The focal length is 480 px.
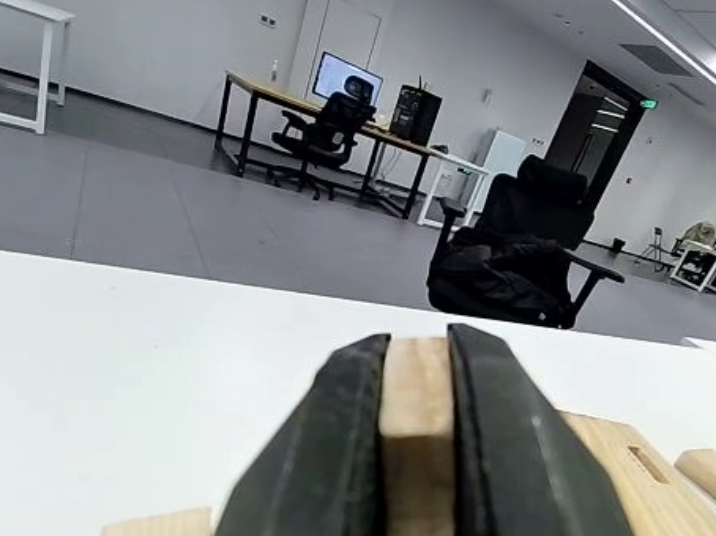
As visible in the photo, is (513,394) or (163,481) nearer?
(513,394)

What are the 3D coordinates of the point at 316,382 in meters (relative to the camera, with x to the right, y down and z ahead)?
(-0.007, 0.018, 0.075)

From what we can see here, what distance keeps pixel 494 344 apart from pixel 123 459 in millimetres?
243

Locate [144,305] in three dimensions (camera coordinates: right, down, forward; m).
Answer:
(-0.178, 0.032, 0.410)

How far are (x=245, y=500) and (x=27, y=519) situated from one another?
8.33 inches

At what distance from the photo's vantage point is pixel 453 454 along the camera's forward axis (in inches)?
2.62

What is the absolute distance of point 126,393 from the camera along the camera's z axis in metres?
0.30

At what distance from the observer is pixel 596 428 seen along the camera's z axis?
0.37m

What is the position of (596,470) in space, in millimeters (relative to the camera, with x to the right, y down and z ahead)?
(30, 26, 56)

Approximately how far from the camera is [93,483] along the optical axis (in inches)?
9.12

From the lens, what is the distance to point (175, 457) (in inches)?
10.36

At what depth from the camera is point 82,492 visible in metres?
0.23

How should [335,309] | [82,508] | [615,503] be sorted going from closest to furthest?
[615,503] → [82,508] → [335,309]

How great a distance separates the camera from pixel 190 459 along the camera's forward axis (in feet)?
0.87

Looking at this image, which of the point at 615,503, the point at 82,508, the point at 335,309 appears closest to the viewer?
the point at 615,503

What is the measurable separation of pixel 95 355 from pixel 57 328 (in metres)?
0.04

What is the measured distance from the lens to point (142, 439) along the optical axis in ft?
0.89

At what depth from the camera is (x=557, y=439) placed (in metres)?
0.06

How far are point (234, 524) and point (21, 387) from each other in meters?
0.29

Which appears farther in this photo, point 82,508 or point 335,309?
point 335,309

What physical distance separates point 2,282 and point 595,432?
1.548 feet

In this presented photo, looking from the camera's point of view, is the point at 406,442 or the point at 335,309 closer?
the point at 406,442

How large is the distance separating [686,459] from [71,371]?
1.670 ft
